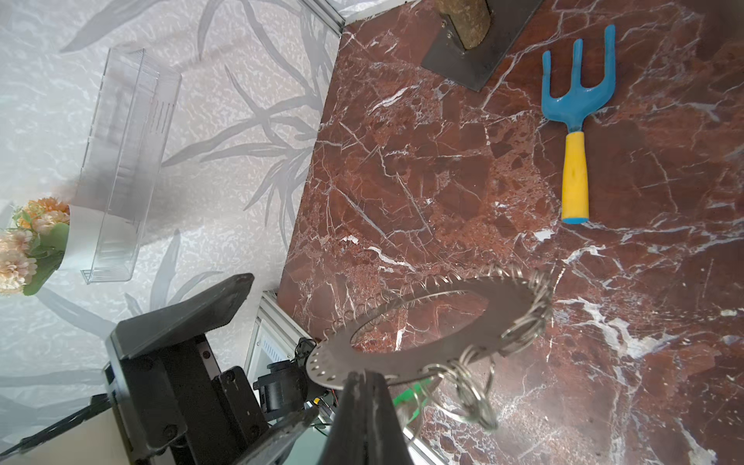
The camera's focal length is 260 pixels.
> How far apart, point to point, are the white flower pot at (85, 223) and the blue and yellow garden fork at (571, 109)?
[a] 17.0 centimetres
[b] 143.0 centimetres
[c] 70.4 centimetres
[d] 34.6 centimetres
c
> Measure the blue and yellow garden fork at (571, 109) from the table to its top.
2.3 centimetres
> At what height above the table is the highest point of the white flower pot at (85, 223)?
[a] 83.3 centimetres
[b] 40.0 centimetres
b
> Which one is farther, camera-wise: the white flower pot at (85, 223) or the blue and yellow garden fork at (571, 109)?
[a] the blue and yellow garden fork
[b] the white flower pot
b
